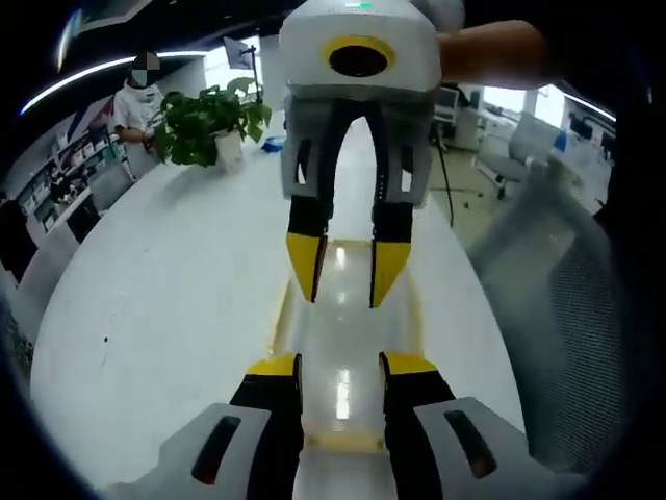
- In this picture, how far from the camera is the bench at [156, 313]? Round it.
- About 23 centimeters.
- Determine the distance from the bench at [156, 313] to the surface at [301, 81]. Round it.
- Approximately 34 centimeters.
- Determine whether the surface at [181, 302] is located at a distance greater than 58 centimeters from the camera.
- no
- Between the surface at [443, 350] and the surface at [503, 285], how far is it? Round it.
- Best guess: 15 centimeters.
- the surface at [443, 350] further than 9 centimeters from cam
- yes
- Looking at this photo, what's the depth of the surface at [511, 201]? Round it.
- The depth is 24 centimeters.
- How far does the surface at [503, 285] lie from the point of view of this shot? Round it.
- Approximately 26 centimeters.
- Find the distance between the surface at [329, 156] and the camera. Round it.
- The surface at [329, 156] sits about 12 centimeters away.
